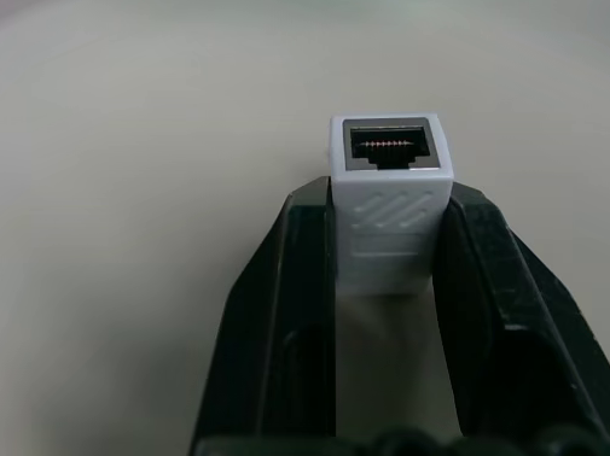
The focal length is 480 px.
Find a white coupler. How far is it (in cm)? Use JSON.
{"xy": [390, 174], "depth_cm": 7.8}
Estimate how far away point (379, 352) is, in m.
0.09
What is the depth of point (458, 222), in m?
0.07
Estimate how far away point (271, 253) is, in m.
0.07
